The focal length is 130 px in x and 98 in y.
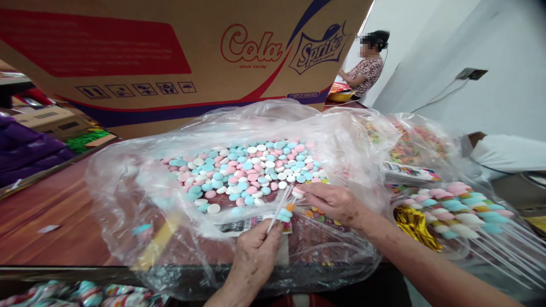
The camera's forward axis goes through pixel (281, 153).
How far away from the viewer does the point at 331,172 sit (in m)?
0.32

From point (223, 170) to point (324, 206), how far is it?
25.4 centimetres

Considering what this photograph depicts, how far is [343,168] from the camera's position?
0.990ft

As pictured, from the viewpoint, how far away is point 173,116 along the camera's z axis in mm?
385

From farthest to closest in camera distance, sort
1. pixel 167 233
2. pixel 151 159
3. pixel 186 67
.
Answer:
pixel 151 159
pixel 186 67
pixel 167 233

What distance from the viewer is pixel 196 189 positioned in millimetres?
306

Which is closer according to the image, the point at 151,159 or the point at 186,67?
the point at 186,67

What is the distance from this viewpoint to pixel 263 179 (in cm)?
34.2

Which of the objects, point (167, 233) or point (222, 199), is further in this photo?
point (222, 199)

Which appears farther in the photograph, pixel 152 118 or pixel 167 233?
pixel 152 118

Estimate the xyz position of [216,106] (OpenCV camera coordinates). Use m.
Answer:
(-0.190, -0.181, 0.390)

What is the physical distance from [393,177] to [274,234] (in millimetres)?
332

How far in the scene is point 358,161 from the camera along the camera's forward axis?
0.26m

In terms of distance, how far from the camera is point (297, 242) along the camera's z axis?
0.25 metres

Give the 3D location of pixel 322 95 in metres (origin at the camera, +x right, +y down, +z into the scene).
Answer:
(0.159, -0.295, 0.516)

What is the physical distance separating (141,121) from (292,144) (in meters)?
0.43

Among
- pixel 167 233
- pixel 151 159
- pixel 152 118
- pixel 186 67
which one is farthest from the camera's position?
pixel 152 118

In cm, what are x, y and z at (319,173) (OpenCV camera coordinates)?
(10.2, 7.4, 36.1)

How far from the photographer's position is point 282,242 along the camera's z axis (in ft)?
0.83

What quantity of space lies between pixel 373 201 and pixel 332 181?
0.10m

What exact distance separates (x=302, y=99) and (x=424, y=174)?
1.556 feet

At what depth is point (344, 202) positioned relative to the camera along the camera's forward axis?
0.670 feet

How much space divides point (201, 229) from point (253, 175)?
162mm
